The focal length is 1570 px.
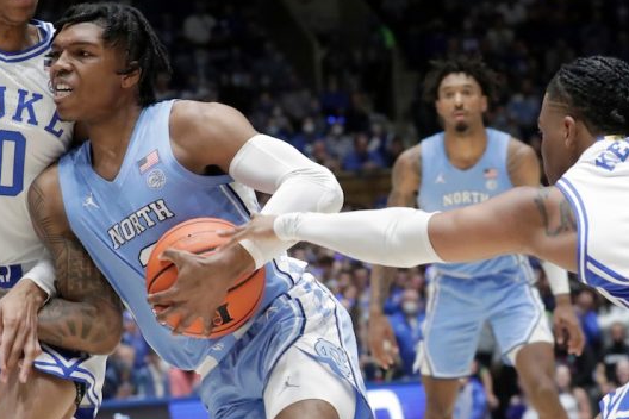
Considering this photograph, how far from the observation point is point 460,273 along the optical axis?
26.8ft

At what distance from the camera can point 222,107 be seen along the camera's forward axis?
15.4ft

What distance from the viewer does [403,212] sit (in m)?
3.84

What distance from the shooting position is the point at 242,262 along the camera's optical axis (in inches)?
161

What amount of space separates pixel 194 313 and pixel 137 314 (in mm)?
839

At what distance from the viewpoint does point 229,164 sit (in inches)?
181

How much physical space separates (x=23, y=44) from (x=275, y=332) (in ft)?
4.36

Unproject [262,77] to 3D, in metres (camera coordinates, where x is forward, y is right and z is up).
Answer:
(24.25, -0.79, 2.02)

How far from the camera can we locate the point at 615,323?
16.3m

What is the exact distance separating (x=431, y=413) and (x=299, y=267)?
3164 mm

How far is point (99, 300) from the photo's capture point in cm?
475

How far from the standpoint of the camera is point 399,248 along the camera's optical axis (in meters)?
3.77

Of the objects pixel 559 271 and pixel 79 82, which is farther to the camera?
pixel 559 271

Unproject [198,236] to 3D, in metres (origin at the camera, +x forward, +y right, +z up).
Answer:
(4.22, -0.31, -0.07)

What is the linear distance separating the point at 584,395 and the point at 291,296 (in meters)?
11.6

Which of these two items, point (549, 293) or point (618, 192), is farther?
point (549, 293)

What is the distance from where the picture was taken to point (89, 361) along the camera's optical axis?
15.8 feet

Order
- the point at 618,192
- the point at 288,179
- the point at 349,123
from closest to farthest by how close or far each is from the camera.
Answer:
the point at 618,192 → the point at 288,179 → the point at 349,123

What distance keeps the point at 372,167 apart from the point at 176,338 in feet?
57.3

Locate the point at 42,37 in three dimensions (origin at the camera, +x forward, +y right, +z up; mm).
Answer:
(5205, -889, 562)

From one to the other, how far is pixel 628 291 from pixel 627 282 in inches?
2.0

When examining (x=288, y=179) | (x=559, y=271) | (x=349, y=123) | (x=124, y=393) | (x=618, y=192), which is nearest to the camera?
(x=618, y=192)

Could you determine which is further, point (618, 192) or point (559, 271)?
point (559, 271)
